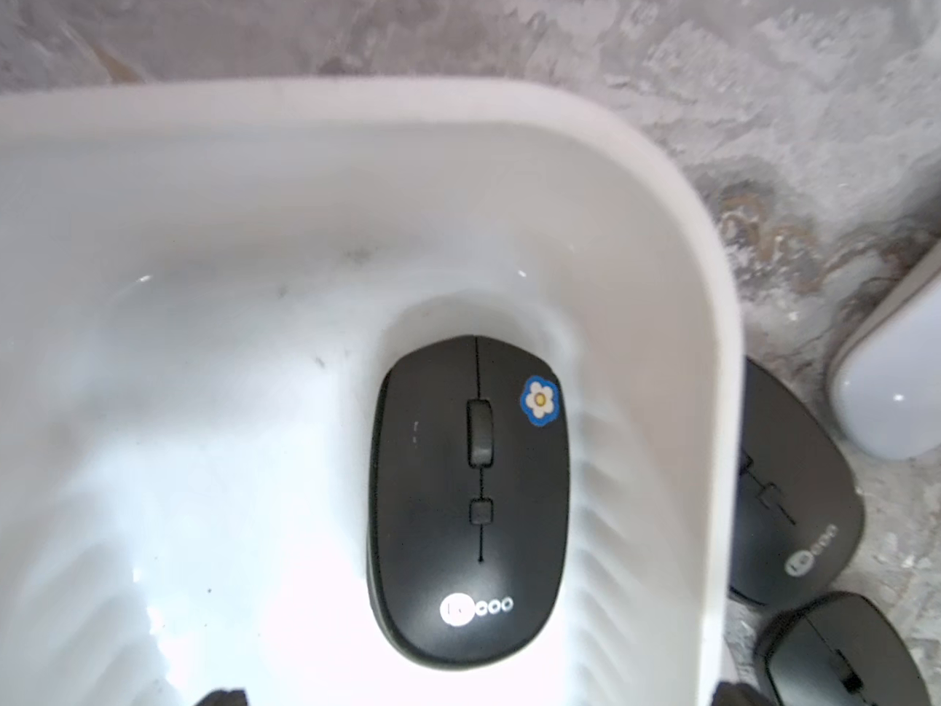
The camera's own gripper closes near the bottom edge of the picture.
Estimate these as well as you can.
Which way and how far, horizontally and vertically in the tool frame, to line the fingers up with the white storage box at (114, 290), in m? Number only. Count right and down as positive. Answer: -0.091, -0.061
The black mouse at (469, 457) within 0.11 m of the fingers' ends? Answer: yes
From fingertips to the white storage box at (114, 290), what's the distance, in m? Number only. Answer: 0.126
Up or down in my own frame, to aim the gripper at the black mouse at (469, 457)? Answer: up
